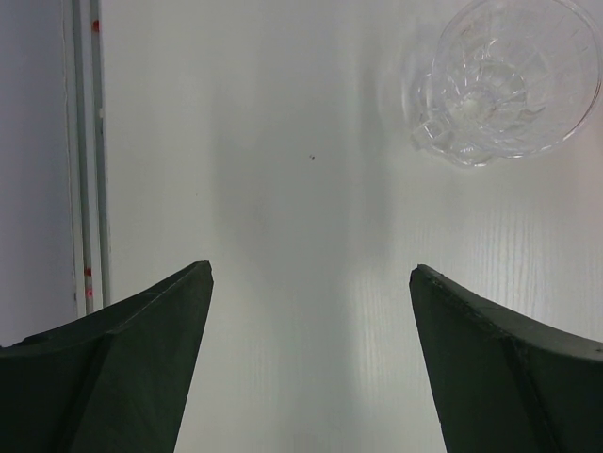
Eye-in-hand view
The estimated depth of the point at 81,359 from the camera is 2.6in.
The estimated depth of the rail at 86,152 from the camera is 13.8in.
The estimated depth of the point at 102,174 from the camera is 13.4in.
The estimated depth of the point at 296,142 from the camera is 12.6in.
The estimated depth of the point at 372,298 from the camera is 12.5in.
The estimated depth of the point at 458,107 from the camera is 12.1in.
